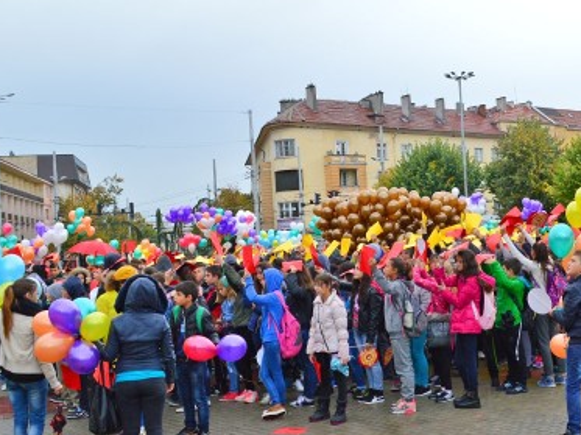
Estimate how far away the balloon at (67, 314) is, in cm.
600.4
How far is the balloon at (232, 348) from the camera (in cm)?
671.9
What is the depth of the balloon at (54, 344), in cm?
593.8
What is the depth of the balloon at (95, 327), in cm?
599.6
